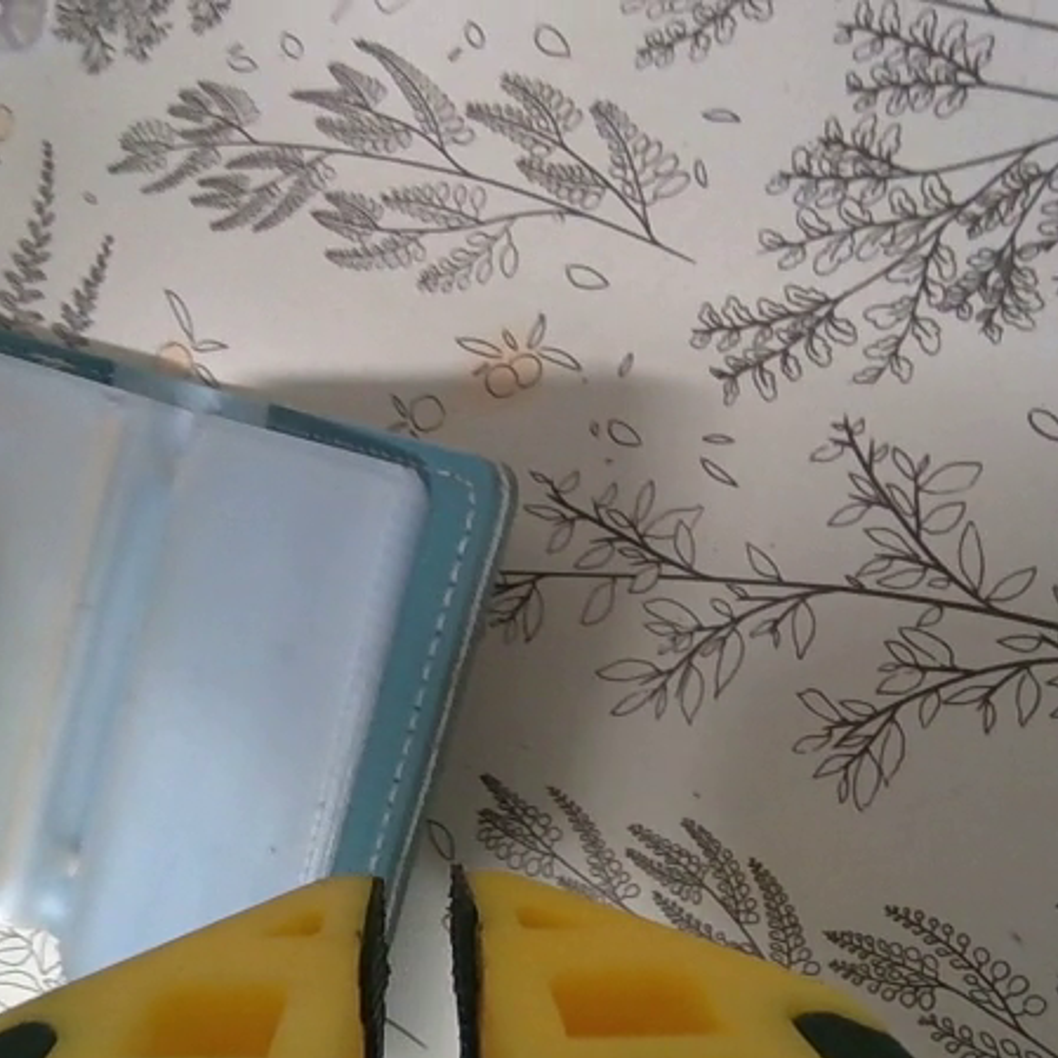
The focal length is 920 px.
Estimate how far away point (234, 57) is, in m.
0.162
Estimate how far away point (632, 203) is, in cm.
12.9
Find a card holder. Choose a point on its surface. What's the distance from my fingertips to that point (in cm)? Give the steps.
Where the fingertips would meet: at (419, 915), depth ~ 9.3 cm
Card holder: at (161, 613), depth ~ 14.4 cm
Forward = object depth - fingertip depth = 14.4 - 9.3 = 5.1 cm
Right of the fingertips ~ -4.0 cm
Down from the fingertips ~ -2.8 cm
Distance = sqrt(forward**2 + right**2 + down**2) = sqrt(5.1**2 + (-4.0)**2 + (-2.8)**2) = 7.1 cm
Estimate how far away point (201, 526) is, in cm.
14.0
